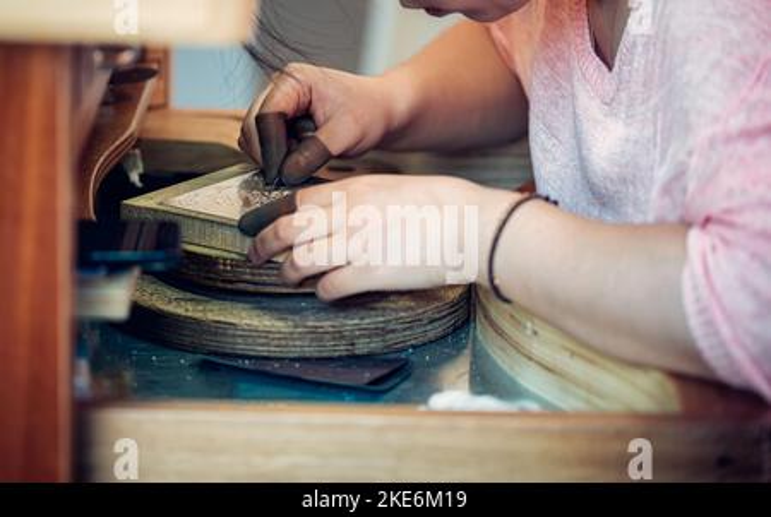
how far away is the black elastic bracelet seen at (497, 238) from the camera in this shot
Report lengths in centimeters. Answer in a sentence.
Looking through the camera, the black elastic bracelet seen at (497, 238) is about 105.6 cm away.
